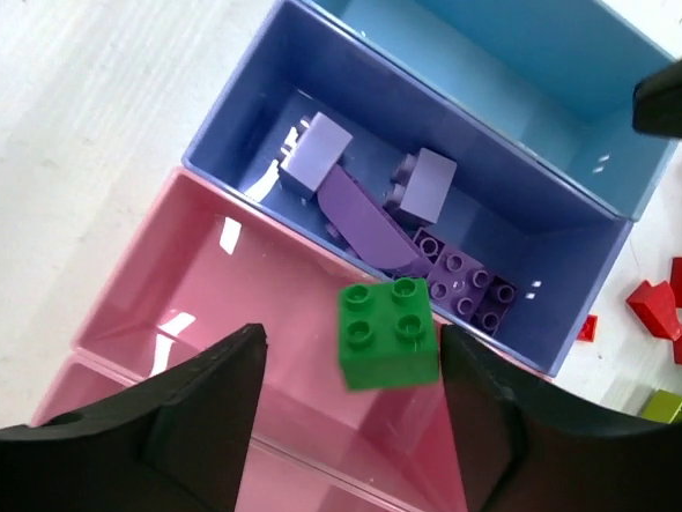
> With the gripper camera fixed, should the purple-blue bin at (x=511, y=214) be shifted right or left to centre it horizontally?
left
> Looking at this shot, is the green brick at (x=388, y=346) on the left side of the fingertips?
nope
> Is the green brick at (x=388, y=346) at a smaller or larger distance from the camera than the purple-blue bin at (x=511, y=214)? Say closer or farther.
closer
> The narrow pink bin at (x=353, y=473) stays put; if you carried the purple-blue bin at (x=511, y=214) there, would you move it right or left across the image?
left
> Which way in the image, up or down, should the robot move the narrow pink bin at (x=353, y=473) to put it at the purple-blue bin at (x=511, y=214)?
up
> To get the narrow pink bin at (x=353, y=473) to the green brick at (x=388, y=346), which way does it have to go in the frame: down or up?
up
